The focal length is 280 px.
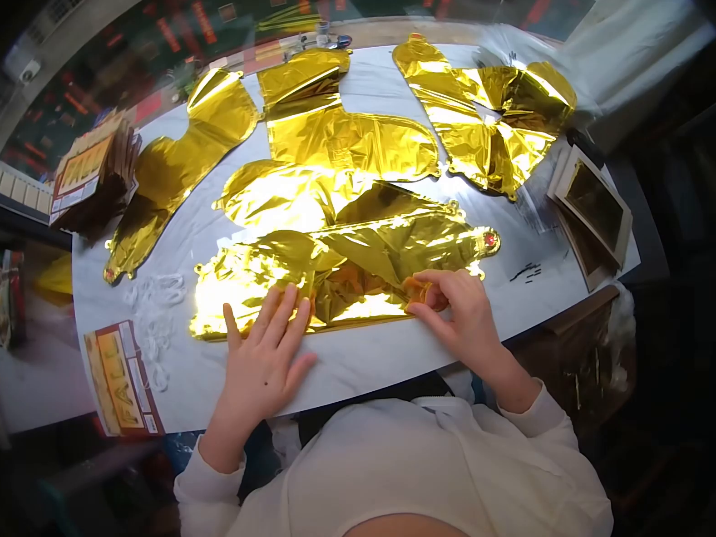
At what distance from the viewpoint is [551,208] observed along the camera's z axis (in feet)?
1.27

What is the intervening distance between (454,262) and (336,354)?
7.90 inches

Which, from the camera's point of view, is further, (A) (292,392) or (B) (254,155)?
(B) (254,155)

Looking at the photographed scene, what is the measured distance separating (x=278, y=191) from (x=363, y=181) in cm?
12.0

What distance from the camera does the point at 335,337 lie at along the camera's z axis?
34.7cm

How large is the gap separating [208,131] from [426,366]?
20.16 inches

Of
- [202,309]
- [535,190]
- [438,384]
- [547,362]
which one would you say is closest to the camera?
[202,309]

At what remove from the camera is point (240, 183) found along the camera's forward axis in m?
0.38

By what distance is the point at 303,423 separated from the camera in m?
0.47

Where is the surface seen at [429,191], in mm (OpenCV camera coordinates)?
(103, -113, 388)

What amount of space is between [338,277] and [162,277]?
0.27 meters

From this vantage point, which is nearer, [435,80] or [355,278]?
[355,278]

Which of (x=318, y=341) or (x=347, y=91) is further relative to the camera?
(x=347, y=91)

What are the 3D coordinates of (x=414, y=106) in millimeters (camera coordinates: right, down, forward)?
(92, -280, 415)

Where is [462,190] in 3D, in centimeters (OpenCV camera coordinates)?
(15.7, -12.0, 39.1)

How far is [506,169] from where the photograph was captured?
0.39m

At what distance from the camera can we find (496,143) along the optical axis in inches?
15.65

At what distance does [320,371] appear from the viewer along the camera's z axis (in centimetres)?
34.1

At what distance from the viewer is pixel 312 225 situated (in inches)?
14.58

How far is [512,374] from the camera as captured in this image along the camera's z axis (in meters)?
0.29

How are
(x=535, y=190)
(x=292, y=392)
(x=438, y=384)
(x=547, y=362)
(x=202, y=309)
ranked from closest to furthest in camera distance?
(x=292, y=392), (x=202, y=309), (x=535, y=190), (x=438, y=384), (x=547, y=362)

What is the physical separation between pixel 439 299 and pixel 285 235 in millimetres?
220

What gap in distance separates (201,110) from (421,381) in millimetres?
665
